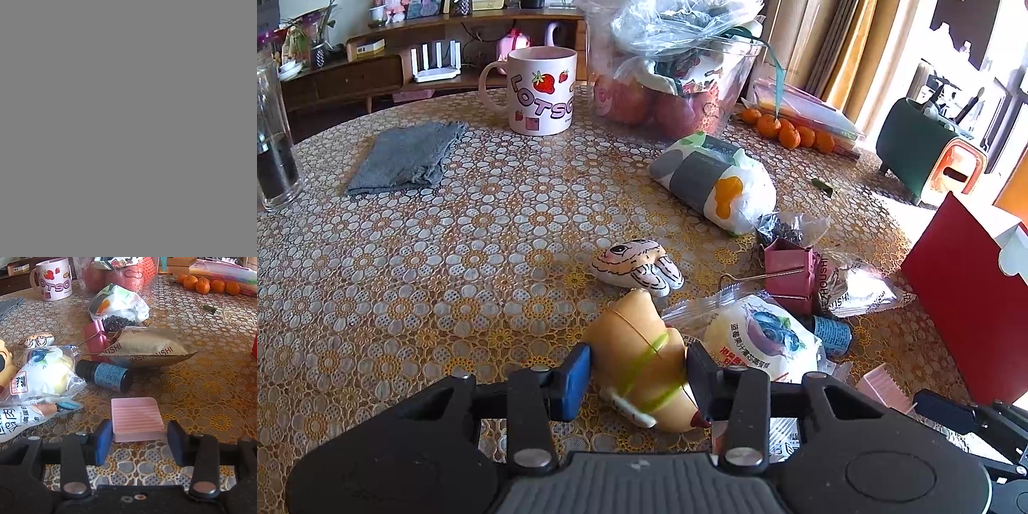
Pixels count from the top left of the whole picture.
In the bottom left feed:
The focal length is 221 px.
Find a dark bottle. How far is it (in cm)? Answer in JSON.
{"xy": [104, 375], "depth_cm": 21.3}
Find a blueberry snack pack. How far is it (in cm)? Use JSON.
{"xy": [42, 372], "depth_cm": 18.0}
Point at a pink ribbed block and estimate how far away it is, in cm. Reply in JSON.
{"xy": [137, 420], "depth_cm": 14.3}
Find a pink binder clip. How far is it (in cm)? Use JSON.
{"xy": [96, 338], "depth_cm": 23.8}
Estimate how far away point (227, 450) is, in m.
0.086
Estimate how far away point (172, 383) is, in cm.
23.5
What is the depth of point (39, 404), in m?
0.183
